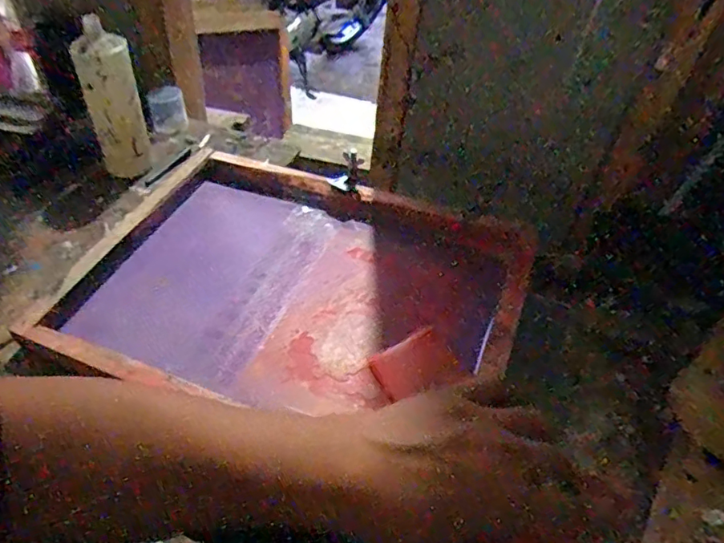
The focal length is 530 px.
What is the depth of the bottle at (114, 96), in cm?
83.5
